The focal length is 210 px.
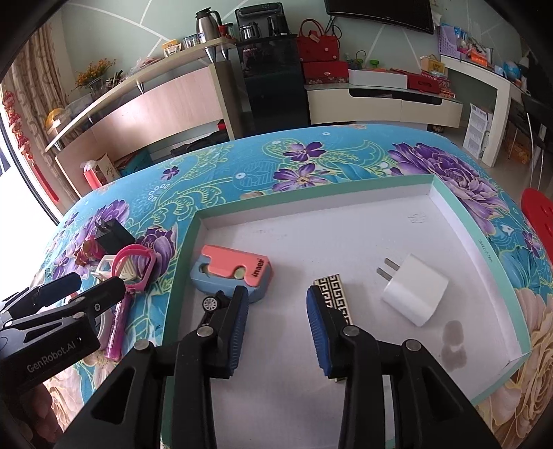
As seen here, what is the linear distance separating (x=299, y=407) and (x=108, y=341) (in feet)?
0.668

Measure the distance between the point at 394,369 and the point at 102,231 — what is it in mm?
325

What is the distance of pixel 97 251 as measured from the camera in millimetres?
238

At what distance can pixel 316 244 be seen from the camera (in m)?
0.201

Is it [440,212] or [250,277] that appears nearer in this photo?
[250,277]

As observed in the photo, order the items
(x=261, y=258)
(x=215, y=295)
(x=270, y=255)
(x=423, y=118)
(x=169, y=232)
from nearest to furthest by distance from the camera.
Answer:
(x=215, y=295), (x=261, y=258), (x=270, y=255), (x=169, y=232), (x=423, y=118)

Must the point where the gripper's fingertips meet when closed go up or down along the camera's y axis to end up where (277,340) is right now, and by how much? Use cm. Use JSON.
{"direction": "down", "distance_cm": 4.2}

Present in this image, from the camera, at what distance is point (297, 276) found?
18.2 centimetres

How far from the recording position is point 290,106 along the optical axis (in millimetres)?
1062

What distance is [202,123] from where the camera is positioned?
1254 millimetres

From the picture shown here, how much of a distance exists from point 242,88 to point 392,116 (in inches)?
40.93

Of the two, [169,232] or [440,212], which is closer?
[440,212]

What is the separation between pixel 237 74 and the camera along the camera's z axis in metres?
1.083

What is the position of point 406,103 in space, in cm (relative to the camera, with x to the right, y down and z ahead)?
(88.2, -89.8, 100.5)

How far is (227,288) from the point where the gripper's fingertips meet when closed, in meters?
0.055

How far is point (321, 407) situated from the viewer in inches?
4.25

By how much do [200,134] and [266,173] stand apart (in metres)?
1.438

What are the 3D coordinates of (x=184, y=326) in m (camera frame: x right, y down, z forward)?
(-0.079, 0.077, 0.159)

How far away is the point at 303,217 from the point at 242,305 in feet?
0.479

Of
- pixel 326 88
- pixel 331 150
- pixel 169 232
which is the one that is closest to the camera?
pixel 169 232

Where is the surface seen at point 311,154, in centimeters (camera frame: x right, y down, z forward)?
(5.7, -12.9, 30.8)

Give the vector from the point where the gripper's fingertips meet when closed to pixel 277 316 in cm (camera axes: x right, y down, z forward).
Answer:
(0.0, 2.6, 3.2)

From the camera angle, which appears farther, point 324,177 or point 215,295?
point 324,177

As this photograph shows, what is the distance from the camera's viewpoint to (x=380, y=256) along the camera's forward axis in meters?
0.177

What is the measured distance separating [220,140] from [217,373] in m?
1.307

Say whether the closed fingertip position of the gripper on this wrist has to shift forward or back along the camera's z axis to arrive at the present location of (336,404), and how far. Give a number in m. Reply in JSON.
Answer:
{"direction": "back", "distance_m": 0.022}

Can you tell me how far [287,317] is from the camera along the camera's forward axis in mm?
159
